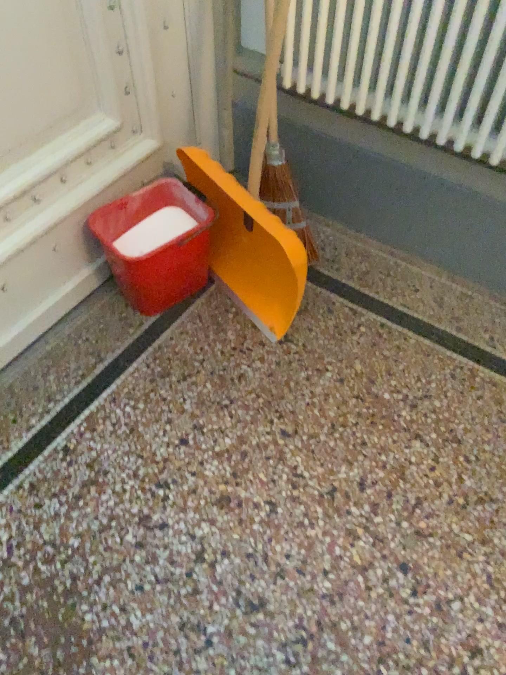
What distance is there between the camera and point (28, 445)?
1382 mm

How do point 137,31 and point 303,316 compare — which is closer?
point 137,31

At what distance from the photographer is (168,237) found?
1.58 metres

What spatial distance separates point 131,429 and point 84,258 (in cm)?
53

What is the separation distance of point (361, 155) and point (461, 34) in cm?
46

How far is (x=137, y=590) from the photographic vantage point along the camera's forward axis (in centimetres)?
118

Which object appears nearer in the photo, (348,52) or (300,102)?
(348,52)

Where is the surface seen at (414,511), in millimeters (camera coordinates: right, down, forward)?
(368, 411, 1268)

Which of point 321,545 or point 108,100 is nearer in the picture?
point 321,545

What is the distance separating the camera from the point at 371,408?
1434 mm

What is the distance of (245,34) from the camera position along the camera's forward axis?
167 centimetres

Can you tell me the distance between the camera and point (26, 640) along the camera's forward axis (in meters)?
1.12

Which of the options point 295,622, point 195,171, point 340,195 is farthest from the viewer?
point 340,195

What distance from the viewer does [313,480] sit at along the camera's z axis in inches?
51.9

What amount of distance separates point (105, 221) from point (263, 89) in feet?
1.77

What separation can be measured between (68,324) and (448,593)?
1176mm

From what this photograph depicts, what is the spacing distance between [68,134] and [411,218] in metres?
0.99

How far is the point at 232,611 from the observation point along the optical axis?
1146mm

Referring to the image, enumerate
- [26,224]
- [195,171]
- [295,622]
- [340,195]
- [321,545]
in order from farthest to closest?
[340,195] > [195,171] > [26,224] > [321,545] > [295,622]

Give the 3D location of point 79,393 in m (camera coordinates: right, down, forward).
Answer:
(-0.46, 0.16, 1.47)

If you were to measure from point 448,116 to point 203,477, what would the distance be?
3.42ft

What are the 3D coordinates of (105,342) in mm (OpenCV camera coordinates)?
(-413, 35, 1575)

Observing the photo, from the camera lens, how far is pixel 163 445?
1378 millimetres
